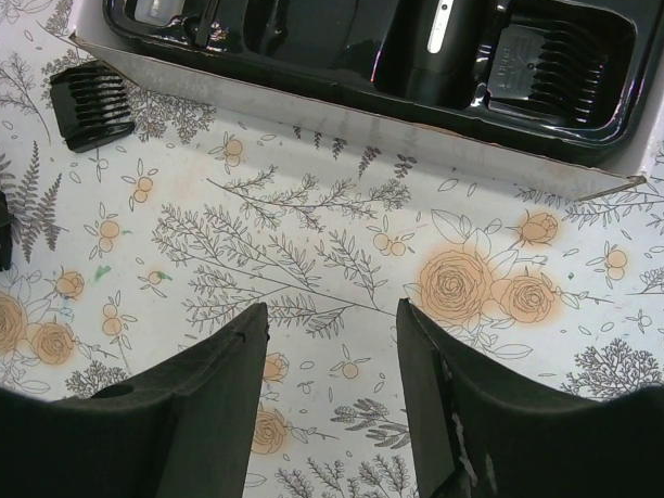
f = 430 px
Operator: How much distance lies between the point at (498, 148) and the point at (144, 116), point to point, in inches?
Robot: About 8 inches.
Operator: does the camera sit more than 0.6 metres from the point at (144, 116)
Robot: no
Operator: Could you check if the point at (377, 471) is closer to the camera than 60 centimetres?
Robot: yes
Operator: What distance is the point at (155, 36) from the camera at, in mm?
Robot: Estimated at 210 millimetres.
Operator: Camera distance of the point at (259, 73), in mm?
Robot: I'd estimate 202 millimetres.
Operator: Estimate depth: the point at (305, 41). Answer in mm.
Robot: Around 209 millimetres.
